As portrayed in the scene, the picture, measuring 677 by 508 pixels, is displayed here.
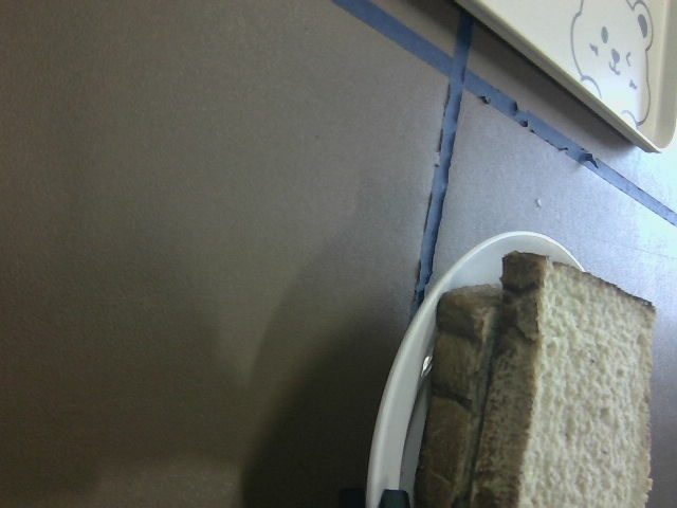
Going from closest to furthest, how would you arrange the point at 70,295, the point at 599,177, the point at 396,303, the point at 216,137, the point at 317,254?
the point at 70,295 < the point at 216,137 < the point at 317,254 < the point at 396,303 < the point at 599,177

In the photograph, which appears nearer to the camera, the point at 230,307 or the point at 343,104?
the point at 230,307

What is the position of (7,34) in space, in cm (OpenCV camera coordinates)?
(-8.7, -5.8, 12.8)

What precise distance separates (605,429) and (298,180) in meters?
0.14

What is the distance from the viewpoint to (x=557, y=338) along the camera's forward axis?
0.17 metres

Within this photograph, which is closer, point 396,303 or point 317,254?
point 317,254

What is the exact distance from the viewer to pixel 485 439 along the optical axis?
0.16m

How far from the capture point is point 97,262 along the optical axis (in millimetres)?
141

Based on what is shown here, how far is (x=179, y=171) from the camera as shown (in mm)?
155

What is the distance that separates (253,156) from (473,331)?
96 mm

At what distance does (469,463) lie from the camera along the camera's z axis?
15.9 centimetres

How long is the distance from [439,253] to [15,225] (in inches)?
6.44

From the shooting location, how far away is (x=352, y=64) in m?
0.20

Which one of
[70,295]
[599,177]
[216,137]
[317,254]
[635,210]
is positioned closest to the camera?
[70,295]

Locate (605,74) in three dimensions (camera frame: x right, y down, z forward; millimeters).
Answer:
(173, -118, 318)

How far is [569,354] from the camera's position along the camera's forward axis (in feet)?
0.55

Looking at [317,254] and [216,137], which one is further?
[317,254]

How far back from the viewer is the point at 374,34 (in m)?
0.20

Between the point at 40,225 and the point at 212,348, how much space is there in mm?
62

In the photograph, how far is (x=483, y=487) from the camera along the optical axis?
155mm

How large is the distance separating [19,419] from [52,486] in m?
0.02

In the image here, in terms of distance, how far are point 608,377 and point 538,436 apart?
48 millimetres

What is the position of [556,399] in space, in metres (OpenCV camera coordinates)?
(0.072, 0.047, 0.162)
